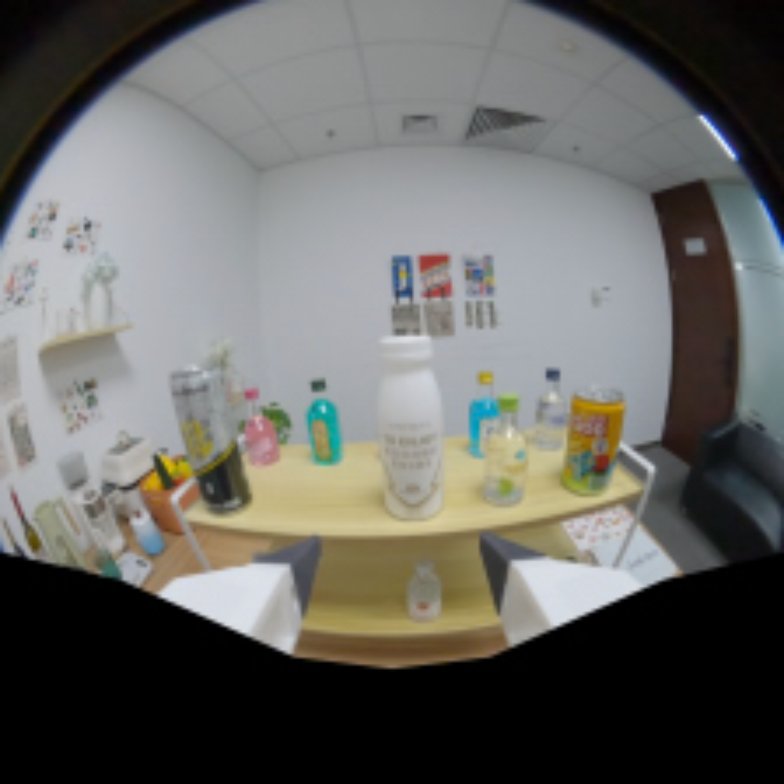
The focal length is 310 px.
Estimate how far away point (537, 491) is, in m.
0.259
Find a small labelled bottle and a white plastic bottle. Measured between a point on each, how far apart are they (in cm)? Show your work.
Small labelled bottle: pixel (505, 449), depth ≈ 23.7 cm
White plastic bottle: pixel (411, 397), depth ≈ 22.0 cm
Offset across the image ≈ 9.1 cm
Depth offset = 23.7 - 22.0 = 1.7 cm
Total distance = √(offset across the image² + depth offset²) = √(9.1² + 1.7²) = 9.3 cm
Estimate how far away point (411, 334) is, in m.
2.011
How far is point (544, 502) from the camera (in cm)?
24.0
